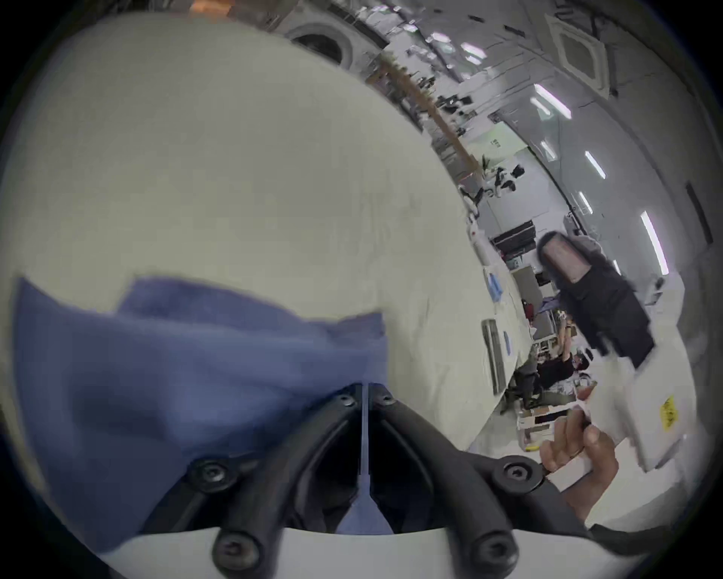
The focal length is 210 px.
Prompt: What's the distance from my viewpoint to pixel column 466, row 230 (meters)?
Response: About 0.613 meters from the camera.

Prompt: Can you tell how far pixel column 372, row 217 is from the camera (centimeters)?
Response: The depth is 25.3 centimeters.

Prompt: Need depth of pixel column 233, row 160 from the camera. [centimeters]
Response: Close to 13.7 centimeters.

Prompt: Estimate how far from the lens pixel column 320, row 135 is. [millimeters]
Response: That's 210 millimeters.

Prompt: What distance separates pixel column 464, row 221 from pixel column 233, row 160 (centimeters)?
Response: Just about 70.4 centimeters.

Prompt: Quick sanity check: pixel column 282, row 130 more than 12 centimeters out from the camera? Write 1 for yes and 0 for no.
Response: 1

